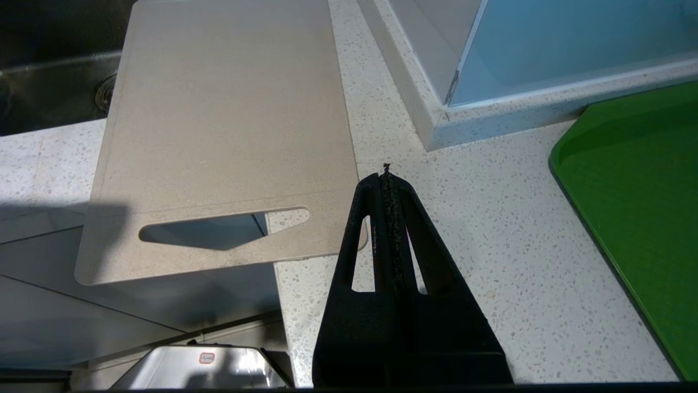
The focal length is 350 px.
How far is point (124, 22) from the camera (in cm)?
66.4
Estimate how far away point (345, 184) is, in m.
0.34
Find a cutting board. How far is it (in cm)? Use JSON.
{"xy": [226, 145], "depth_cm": 35.3}
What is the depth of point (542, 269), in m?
0.31
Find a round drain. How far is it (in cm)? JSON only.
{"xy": [102, 88], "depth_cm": 67.3}
